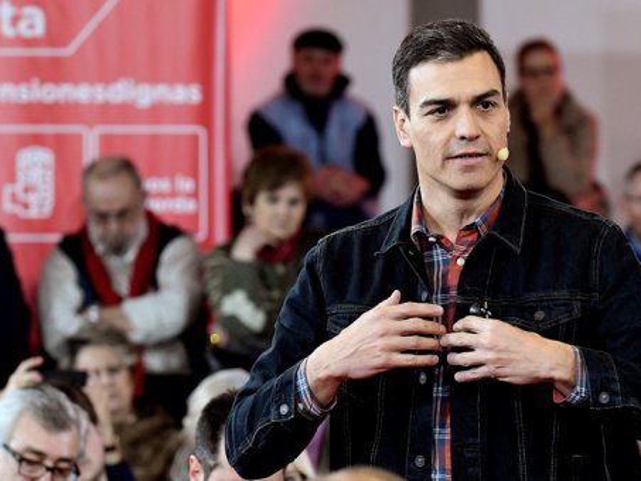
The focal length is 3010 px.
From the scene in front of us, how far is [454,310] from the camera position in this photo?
15.6 feet

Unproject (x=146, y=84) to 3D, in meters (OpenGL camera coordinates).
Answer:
(-0.75, 0.67, -12.98)

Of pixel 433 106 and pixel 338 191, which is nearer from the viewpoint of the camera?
pixel 433 106

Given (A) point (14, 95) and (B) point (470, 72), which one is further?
(A) point (14, 95)

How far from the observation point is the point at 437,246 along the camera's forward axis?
4.89m

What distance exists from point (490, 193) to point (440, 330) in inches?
15.2

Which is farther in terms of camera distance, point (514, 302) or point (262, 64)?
point (262, 64)

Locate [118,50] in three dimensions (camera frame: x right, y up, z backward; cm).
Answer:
(-87, 82, -1298)

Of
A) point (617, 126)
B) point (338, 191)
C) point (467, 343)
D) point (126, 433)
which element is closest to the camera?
point (467, 343)

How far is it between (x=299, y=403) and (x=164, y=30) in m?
8.39

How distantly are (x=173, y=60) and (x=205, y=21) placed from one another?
0.22 metres

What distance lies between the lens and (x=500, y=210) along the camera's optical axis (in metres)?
4.85

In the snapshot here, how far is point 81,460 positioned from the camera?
8691 millimetres

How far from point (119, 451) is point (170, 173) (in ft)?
9.62

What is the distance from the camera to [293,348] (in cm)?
492

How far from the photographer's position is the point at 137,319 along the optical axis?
1202 centimetres

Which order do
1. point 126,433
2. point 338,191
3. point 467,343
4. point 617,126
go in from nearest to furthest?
point 467,343
point 126,433
point 338,191
point 617,126

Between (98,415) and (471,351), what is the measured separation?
5260 mm

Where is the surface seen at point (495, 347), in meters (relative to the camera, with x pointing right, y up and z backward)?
(0.26, -0.16, -4.41)

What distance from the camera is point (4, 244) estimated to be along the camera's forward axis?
12.0 meters

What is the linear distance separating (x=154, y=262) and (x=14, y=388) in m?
3.82

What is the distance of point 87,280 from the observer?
12.2 m

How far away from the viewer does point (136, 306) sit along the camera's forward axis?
39.5 ft
